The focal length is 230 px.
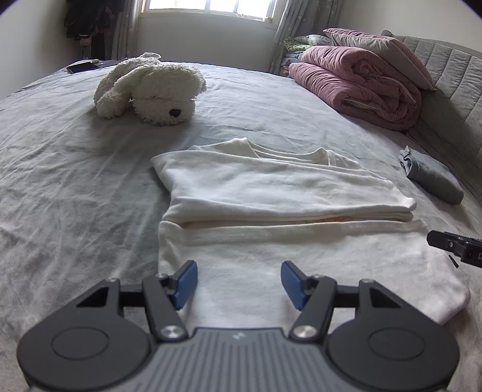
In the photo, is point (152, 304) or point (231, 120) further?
point (231, 120)

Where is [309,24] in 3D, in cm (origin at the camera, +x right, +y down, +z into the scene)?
(70.4, -178.9, 177.4)

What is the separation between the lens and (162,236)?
0.17m

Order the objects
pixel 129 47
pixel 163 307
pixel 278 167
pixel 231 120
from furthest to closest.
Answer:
pixel 129 47 > pixel 231 120 > pixel 278 167 > pixel 163 307

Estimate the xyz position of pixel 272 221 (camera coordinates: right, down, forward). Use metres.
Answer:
(0.030, 0.025, 0.219)

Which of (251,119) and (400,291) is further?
(251,119)

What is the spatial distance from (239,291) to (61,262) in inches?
5.79

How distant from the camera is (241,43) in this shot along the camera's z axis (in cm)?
197.9

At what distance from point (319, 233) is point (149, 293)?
0.18 m

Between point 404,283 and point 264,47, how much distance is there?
246.7 centimetres

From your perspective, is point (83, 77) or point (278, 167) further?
point (83, 77)

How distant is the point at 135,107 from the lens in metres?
0.36

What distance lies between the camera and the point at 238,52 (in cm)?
203.9

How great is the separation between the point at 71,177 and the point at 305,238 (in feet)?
0.90

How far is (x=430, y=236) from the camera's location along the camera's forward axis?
20.0 centimetres

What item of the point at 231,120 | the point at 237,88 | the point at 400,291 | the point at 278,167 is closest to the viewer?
the point at 400,291

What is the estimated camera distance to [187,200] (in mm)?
195

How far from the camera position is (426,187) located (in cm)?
41.8

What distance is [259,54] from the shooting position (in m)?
2.06

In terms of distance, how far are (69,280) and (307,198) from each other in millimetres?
251

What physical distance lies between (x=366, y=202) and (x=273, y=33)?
93.93 inches

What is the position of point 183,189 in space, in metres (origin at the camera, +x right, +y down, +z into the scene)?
(-0.054, -0.006, 0.207)

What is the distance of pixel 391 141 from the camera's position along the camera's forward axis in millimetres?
675
